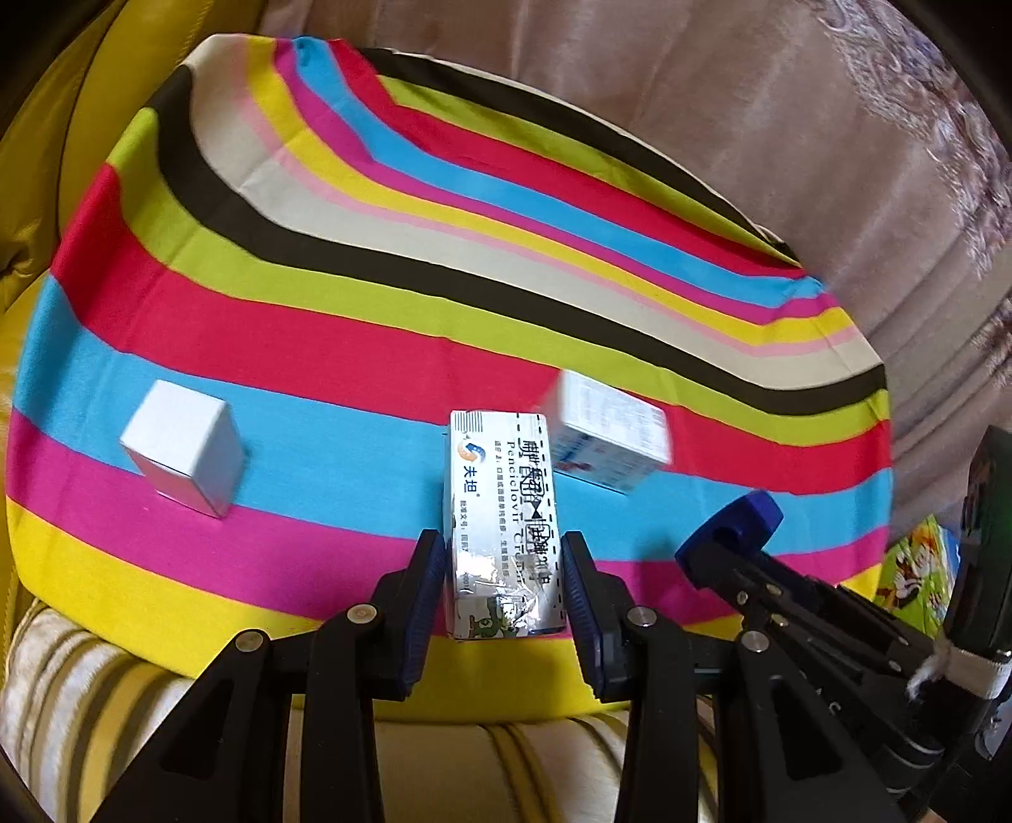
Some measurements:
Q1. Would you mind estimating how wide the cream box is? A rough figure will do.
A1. 3 cm

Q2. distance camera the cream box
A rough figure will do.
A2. 11 cm

